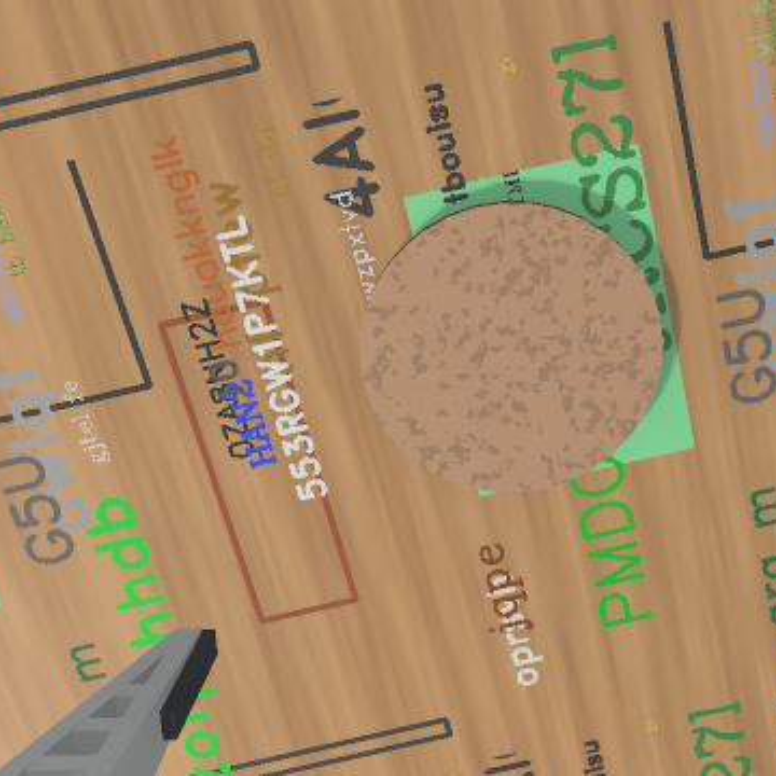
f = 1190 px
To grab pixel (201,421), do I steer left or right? left
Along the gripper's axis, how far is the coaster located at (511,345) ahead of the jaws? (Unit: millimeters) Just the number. 171
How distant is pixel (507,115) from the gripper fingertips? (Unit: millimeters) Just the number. 183
